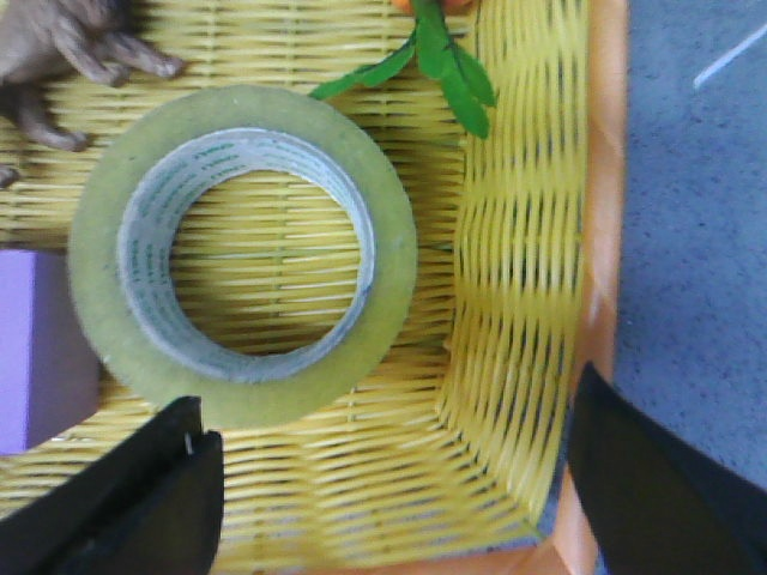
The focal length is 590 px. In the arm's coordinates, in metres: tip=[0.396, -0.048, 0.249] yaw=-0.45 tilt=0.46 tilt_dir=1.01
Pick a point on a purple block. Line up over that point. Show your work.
Purple block: pixel (49, 364)
Where the gripper would land: (377, 381)
Error right in the picture: about -0.107 m
Error up in the picture: about 0.012 m
Picture right, in the arm's axes = (cos(yaw), sin(yaw)) = (cos(-0.45), sin(-0.45)) = (0.900, -0.435)
Picture up, in the arm's axes = (-sin(yaw), cos(yaw)) = (0.435, 0.900)
Move = error right * picture right + error up * picture up = -0.107 * (0.900, -0.435) + 0.012 * (0.435, 0.900) = (-0.091, 0.057) m
Target = tip + move = (0.396, -0.048) + (-0.091, 0.057) = (0.305, 0.009) m
Length of the move = sqrt((-0.091)^2 + 0.057^2) = 0.107 m
Lined up to begin with (within 0.02 m)? 0.107 >= 0.02, so no
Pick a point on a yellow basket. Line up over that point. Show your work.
Yellow basket: pixel (429, 461)
Where the gripper would land: (377, 381)
Error right in the picture: about 0.019 m
Error up in the picture: about -0.030 m
Picture right, in the arm's axes = (cos(yaw), sin(yaw)) = (cos(-0.45), sin(-0.45)) = (0.900, -0.435)
Picture up, in the arm's axes = (-sin(yaw), cos(yaw)) = (0.435, 0.900)
Move = error right * picture right + error up * picture up = 0.019 * (0.900, -0.435) + (-0.030) * (0.435, 0.900) = (0.004, -0.035) m
Target = tip + move = (0.396, -0.048) + (0.004, -0.035) = (0.400, -0.083) m
Length of the move = sqrt(0.004^2 + (-0.035)^2) = 0.035 m
Lined up to begin with (within 0.02 m)? 0.035 >= 0.02, so no
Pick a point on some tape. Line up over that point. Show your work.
Tape: pixel (217, 134)
Where the gripper would land: (377, 381)
Error right in the picture: about -0.052 m
Error up in the picture: about 0.086 m
Picture right, in the arm's axes = (cos(yaw), sin(yaw)) = (cos(-0.45), sin(-0.45)) = (0.900, -0.435)
Picture up, in the arm's axes = (-sin(yaw), cos(yaw)) = (0.435, 0.900)
Move = error right * picture right + error up * picture up = -0.052 * (0.900, -0.435) + 0.086 * (0.435, 0.900) = (-0.009, 0.100) m
Target = tip + move = (0.396, -0.048) + (-0.009, 0.100) = (0.387, 0.052) m
Length of the move = sqrt((-0.009)^2 + 0.100^2) = 0.100 m
Lined up to begin with (within 0.02 m)? 0.100 >= 0.02, so no
